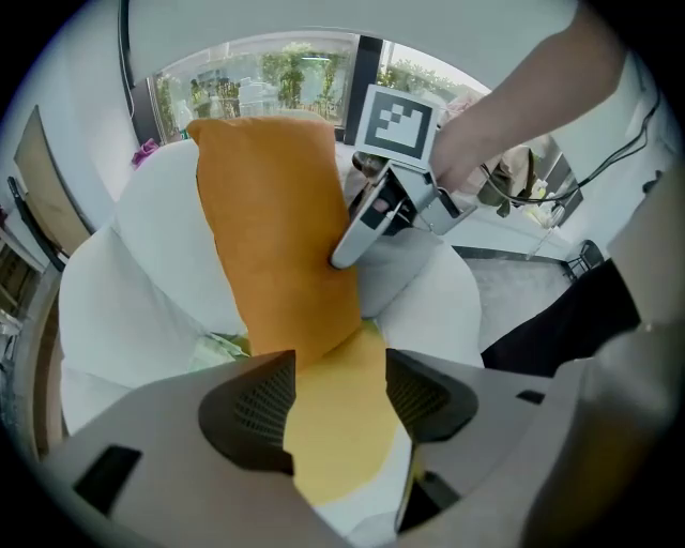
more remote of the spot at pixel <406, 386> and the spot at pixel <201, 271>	spot at pixel <201, 271>
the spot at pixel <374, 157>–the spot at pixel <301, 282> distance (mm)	161
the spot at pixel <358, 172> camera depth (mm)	306
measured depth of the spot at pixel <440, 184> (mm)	145
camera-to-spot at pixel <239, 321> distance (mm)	282
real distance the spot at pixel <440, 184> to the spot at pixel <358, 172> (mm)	211
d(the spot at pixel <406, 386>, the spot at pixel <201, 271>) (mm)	309
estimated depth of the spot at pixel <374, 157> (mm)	133
